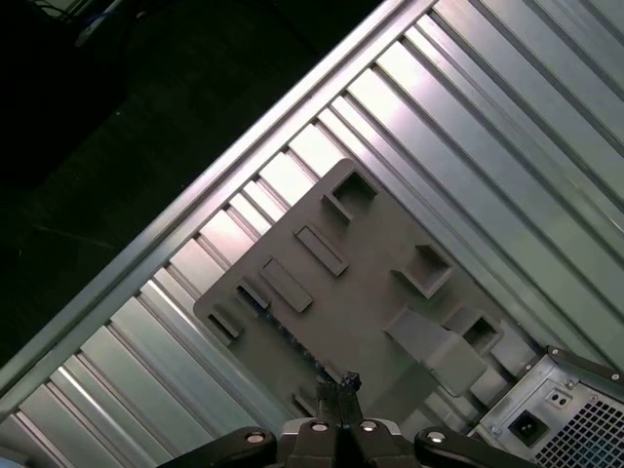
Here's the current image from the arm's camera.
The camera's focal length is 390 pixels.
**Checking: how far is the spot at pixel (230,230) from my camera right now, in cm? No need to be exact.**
37

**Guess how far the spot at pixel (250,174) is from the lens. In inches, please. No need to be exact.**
15

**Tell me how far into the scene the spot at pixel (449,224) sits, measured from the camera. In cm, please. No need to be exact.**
37

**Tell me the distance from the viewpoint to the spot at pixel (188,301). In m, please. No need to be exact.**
0.37

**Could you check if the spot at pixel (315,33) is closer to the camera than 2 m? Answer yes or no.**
yes

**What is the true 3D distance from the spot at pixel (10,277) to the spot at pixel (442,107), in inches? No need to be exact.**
53

